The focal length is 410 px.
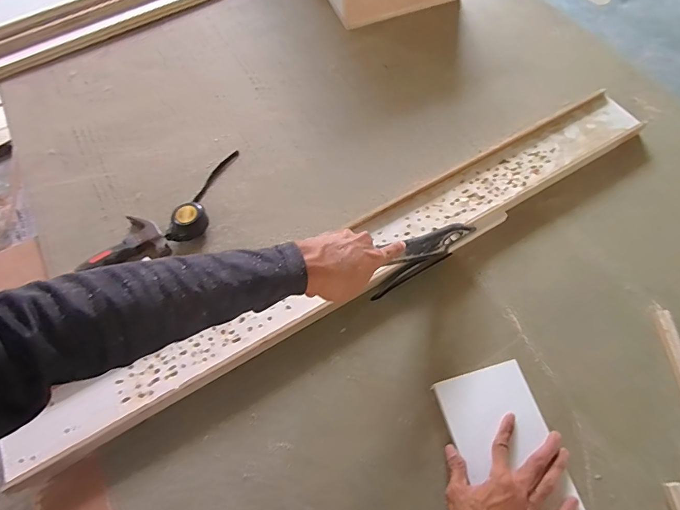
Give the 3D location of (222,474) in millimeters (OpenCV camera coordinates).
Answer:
(-156, 293, 564)

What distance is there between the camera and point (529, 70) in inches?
34.24

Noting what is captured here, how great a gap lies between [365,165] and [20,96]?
78.0cm

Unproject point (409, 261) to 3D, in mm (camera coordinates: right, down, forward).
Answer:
(111, 10, 633)

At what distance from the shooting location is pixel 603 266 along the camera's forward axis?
0.641 m

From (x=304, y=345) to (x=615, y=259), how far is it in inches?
20.61

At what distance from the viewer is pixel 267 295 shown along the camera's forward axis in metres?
0.395

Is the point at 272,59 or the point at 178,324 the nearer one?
the point at 178,324

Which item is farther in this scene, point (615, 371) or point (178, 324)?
point (615, 371)

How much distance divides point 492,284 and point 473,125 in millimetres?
340

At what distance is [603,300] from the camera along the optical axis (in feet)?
2.028

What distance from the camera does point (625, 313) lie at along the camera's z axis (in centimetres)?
60.5

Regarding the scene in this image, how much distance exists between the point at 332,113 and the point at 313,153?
103mm

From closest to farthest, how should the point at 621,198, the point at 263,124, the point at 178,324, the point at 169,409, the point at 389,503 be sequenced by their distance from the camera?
the point at 178,324
the point at 389,503
the point at 169,409
the point at 621,198
the point at 263,124

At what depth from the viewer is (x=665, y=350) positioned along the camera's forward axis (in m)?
0.567

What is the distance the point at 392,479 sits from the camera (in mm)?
544

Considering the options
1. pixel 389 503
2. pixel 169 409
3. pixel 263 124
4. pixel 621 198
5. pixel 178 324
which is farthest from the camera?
pixel 263 124

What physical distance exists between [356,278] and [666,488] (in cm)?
49.2

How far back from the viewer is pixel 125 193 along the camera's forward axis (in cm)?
80.5

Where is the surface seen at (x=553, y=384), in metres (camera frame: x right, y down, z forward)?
(0.314, 0.190, 0.581)

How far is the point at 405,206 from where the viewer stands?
713 millimetres

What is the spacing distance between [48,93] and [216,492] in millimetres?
903

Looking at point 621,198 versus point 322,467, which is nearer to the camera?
point 322,467
